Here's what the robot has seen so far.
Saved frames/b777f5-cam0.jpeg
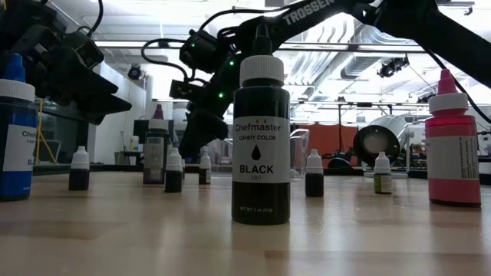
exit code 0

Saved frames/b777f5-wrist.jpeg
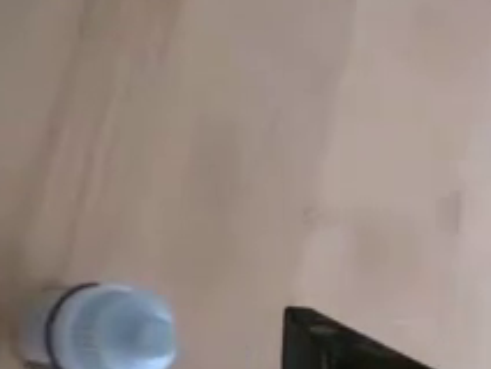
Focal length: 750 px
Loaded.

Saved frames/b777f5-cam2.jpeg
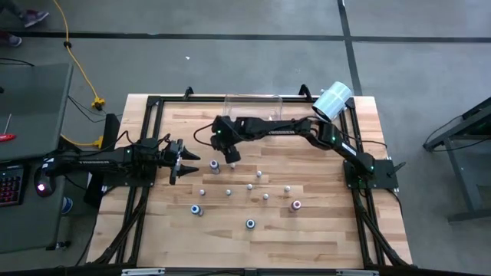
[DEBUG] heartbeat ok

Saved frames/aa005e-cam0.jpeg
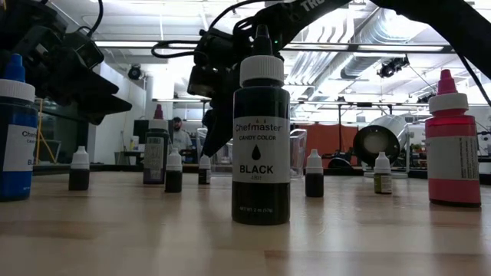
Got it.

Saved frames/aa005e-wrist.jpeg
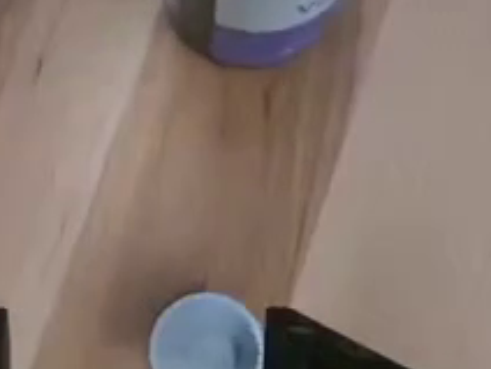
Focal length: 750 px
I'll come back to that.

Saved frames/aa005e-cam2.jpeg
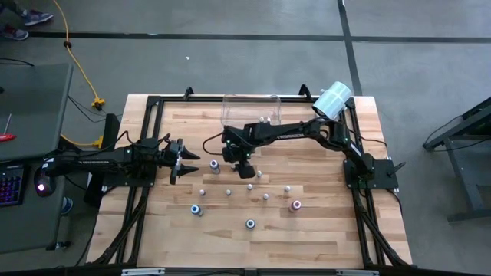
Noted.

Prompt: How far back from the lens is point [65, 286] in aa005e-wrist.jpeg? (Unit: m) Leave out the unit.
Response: 0.148

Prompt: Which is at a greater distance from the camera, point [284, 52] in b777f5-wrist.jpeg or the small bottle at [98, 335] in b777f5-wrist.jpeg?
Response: point [284, 52] in b777f5-wrist.jpeg

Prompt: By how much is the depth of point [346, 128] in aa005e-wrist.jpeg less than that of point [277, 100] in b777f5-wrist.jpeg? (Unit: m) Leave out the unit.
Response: 0.031

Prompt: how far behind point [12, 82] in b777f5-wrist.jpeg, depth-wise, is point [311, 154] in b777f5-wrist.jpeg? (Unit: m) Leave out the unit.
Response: 0.039

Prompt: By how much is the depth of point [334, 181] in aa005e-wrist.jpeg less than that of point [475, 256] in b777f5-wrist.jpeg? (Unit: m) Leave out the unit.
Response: 0.058

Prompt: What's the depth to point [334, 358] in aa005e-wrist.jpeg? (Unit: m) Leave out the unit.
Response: 0.089

